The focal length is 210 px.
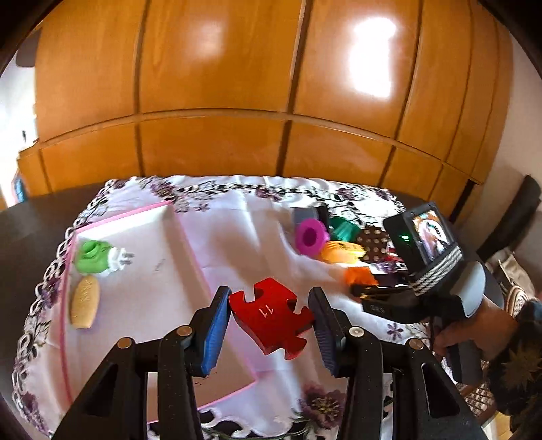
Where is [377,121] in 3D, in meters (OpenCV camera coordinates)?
(0.325, -0.347, 0.491)

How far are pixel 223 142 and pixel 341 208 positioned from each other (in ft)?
1.059

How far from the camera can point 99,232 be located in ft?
0.833

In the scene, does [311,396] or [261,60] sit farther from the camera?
[261,60]

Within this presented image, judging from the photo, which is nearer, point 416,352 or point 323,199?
point 416,352

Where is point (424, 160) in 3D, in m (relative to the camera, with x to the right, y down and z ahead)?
(0.614, -0.302, 0.610)

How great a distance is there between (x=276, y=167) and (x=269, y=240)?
0.969 ft

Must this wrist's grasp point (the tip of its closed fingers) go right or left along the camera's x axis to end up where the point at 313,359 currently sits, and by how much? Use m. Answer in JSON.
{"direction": "right", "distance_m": 0.046}

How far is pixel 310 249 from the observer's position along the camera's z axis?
0.303 m

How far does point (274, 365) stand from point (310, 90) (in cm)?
54.8

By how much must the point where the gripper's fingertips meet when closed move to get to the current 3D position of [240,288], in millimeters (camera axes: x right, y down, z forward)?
(-35, 27, 113)

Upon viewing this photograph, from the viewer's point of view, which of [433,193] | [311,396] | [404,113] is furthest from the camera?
[433,193]

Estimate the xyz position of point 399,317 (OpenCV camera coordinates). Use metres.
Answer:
(0.119, 0.074, 0.152)

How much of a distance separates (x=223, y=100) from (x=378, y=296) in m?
0.479

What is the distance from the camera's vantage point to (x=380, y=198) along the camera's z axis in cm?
52.0

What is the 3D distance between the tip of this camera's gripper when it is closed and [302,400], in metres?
0.120

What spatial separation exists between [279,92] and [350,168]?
0.317 meters

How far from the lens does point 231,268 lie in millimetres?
265

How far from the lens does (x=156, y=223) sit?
0.993 feet

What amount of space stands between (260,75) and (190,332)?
1.647 ft

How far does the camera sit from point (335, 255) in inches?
11.61

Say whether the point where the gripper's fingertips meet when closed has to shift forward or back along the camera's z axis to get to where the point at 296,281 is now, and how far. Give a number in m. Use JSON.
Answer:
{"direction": "forward", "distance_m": 0.136}

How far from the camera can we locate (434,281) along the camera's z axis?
127 mm

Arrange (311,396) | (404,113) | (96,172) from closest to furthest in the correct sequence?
(311,396)
(96,172)
(404,113)

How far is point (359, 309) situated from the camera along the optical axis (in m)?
0.244

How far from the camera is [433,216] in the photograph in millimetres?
159

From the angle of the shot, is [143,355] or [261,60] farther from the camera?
[261,60]
